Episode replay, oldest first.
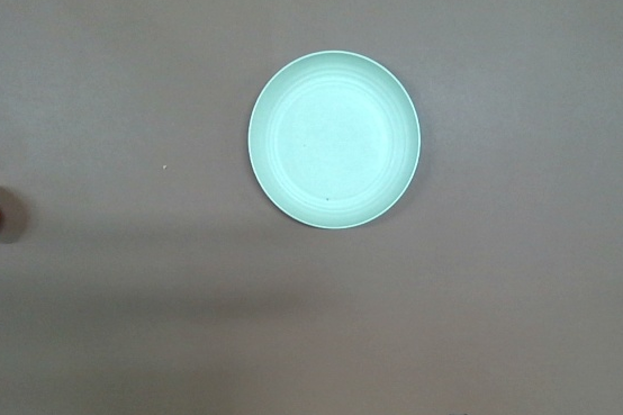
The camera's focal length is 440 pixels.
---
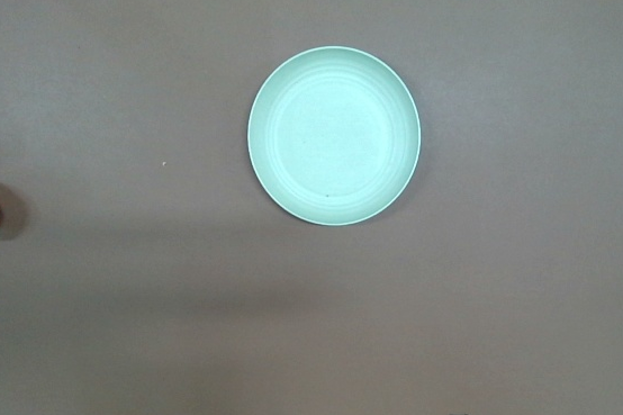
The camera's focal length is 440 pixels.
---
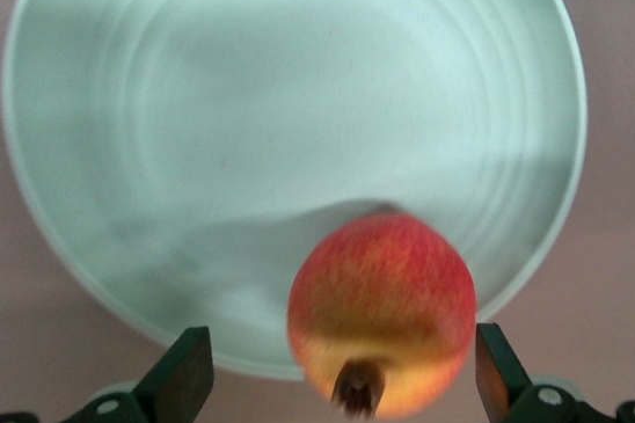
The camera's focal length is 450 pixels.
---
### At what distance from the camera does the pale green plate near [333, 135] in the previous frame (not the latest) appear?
About 587 mm from the camera.

